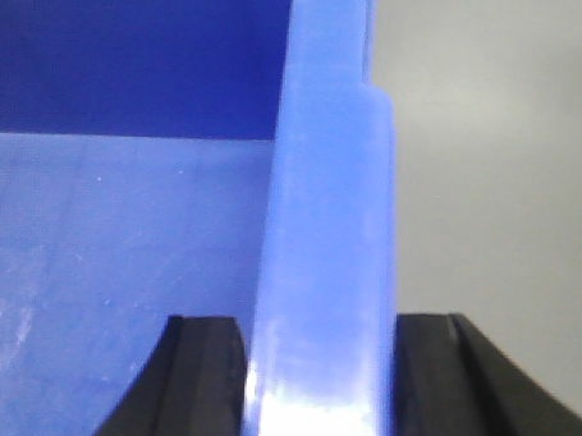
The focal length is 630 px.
> If I'm looking through this camera, how far away is point (337,229) in centimetres?
Roughly 10.8 cm.
> Estimate the depth separation of point (129,174) relative to point (372,371). (in centimetres)
By about 22.3 cm.
> point (296,23) further than 10 cm from cam
yes
